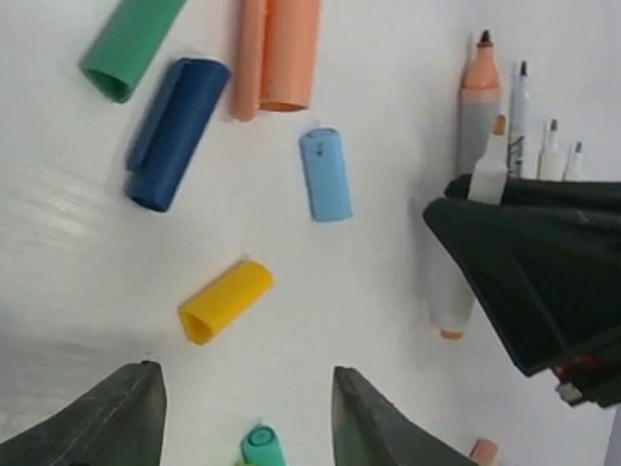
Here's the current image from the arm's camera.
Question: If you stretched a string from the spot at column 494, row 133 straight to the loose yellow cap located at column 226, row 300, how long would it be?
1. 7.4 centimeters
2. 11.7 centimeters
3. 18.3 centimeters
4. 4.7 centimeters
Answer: 3.

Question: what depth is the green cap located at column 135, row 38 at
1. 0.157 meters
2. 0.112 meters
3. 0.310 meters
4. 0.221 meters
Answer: 1.

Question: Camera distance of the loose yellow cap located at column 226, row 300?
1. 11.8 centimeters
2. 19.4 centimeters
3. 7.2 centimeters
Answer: 2.

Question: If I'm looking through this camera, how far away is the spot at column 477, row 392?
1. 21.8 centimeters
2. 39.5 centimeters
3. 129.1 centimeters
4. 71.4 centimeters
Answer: 2.

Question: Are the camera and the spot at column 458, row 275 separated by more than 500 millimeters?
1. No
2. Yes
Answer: 1.

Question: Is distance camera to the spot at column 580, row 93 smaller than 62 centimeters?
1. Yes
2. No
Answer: 1.

